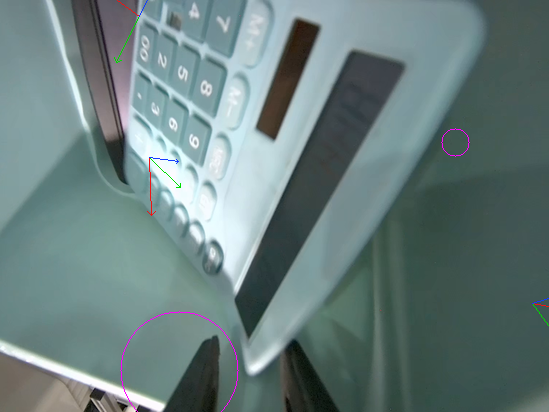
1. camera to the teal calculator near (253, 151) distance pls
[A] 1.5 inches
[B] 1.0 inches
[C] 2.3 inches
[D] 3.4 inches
[D] 3.4 inches
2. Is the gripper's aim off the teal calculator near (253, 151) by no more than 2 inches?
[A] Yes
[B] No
[B] No
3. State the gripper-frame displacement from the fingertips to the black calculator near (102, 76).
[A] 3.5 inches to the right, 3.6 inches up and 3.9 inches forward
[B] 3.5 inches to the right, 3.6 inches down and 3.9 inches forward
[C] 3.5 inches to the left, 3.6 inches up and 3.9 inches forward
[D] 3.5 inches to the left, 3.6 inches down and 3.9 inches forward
[C] 3.5 inches to the left, 3.6 inches up and 3.9 inches forward
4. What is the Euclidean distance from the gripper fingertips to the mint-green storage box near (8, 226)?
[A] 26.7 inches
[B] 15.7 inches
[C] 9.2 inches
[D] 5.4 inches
[D] 5.4 inches
